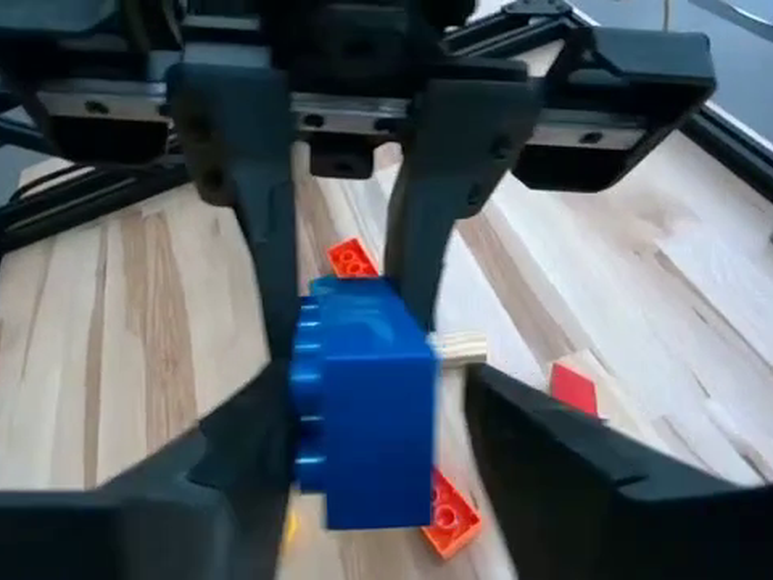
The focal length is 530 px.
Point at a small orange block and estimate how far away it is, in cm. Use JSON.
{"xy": [453, 529], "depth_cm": 31.5}
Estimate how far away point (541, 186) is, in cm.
18.0
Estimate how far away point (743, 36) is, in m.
1.788
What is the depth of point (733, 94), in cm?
163.5
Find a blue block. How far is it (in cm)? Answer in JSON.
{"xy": [364, 363], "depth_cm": 8.4}
